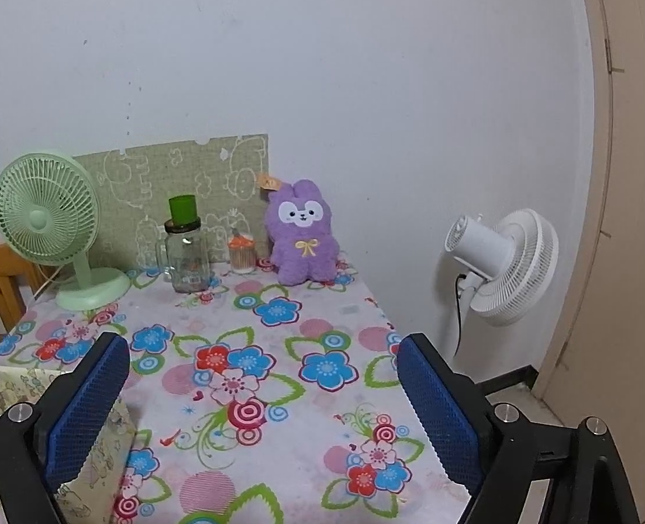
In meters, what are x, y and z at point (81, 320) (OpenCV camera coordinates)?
(-0.446, 0.119, 0.562)

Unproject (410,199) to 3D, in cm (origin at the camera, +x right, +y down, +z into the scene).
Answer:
(22.0, -15.1, 86.7)

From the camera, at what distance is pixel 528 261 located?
27.43 inches

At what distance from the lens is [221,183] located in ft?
2.452

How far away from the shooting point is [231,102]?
2.237 feet

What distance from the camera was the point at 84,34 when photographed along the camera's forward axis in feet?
1.736

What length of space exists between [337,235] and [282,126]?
28.8 cm

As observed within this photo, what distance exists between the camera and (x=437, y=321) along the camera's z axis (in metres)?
1.050

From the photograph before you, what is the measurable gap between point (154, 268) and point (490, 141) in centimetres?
91.6

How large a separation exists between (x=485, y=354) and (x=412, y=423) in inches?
37.23

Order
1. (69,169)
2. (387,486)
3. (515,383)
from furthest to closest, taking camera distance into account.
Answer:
(515,383) > (69,169) > (387,486)

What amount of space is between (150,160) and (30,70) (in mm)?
383

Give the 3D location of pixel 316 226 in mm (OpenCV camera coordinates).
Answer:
(-12, -71, 716)

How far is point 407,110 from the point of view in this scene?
776mm

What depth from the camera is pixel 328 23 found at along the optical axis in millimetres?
655

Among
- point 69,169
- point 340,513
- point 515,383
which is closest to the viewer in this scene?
point 340,513

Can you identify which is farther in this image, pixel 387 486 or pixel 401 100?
pixel 401 100

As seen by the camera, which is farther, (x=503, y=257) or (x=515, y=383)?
(x=515, y=383)

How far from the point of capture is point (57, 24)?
0.495m

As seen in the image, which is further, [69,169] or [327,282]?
[327,282]

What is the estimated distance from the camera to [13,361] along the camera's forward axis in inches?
16.66

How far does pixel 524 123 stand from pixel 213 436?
1.041 meters

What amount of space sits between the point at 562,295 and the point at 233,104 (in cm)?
127.1
